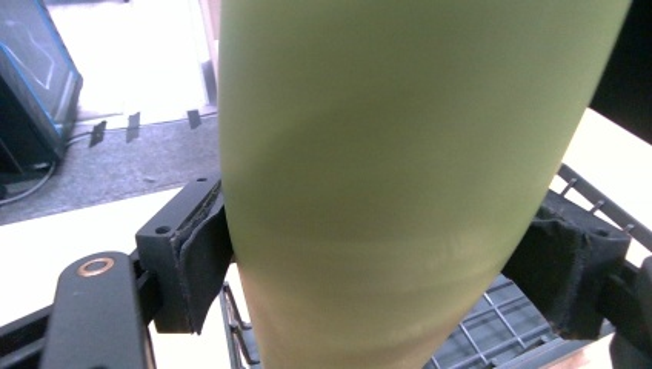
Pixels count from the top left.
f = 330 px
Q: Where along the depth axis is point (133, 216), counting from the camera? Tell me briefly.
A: Maybe 305 mm.
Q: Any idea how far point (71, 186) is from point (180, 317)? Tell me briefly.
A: About 1382 mm apart.
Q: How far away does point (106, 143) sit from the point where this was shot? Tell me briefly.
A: Approximately 1333 mm.
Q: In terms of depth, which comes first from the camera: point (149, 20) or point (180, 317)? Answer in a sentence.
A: Point (180, 317) is nearer the lens.
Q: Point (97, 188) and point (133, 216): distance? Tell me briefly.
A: Around 1056 mm, point to point.
